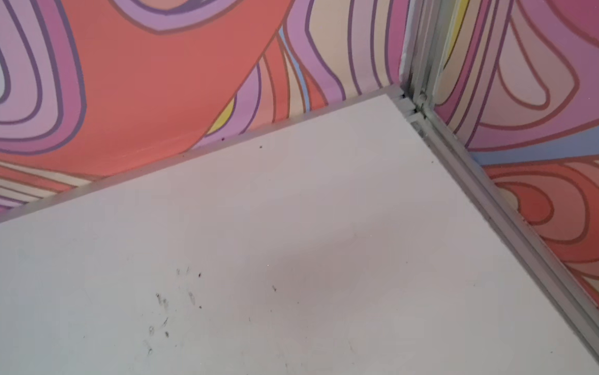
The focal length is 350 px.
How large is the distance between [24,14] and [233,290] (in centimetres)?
27.6

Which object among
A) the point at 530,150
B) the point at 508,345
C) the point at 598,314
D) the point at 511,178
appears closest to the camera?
the point at 508,345

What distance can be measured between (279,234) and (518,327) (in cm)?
22.0

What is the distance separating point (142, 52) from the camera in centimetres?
35.7

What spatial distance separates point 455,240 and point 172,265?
0.270 metres

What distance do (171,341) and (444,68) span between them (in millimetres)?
402

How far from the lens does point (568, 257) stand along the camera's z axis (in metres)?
0.322

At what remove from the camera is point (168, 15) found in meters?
0.344

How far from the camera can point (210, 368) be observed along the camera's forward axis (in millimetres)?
265

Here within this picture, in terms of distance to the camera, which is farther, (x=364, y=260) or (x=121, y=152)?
(x=121, y=152)

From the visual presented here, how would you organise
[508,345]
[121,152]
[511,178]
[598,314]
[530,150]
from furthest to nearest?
[121,152]
[511,178]
[530,150]
[598,314]
[508,345]

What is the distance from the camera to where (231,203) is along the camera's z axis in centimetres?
37.0

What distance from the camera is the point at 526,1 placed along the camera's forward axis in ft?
1.027

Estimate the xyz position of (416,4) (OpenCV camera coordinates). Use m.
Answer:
(0.131, -0.187, 0.415)

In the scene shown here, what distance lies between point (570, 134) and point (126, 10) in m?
0.398

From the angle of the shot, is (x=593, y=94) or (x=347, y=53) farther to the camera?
(x=347, y=53)

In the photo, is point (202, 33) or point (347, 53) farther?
point (347, 53)

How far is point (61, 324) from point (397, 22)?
0.453 meters

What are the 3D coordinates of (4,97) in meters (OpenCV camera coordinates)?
(-0.279, -0.077, 0.340)

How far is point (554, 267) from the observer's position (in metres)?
0.316

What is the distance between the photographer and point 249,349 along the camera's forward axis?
0.892 feet

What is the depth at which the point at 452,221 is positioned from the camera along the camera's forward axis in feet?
1.106

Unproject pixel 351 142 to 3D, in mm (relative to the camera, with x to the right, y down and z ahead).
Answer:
(60, -46, 414)
